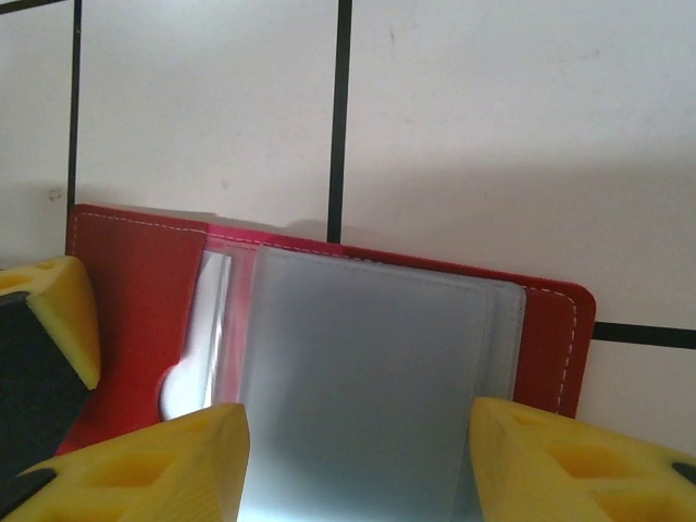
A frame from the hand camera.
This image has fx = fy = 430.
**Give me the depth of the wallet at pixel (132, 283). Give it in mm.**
133 mm.

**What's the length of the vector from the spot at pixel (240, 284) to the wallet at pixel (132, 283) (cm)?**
3.9 cm.

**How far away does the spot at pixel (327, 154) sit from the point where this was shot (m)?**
0.115 m.

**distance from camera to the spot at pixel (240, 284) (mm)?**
120 mm.

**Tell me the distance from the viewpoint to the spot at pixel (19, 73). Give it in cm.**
15.8 cm.

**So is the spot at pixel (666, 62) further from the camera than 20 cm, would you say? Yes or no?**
No.

